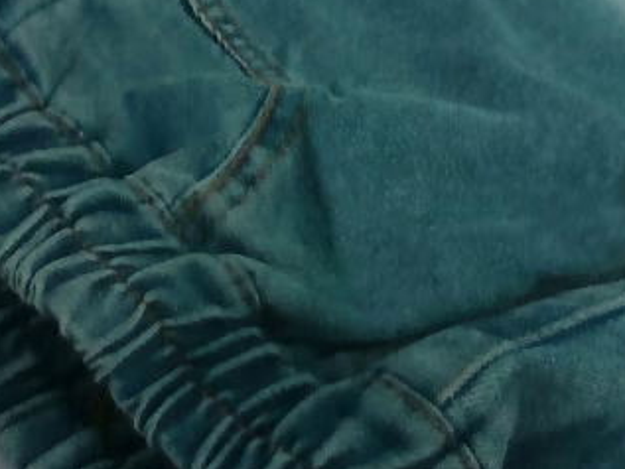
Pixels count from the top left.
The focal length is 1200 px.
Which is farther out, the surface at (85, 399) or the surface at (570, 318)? The surface at (570, 318).
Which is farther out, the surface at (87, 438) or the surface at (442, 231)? The surface at (442, 231).
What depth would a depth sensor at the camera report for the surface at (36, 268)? 24.2cm.
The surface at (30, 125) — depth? 26.9cm.
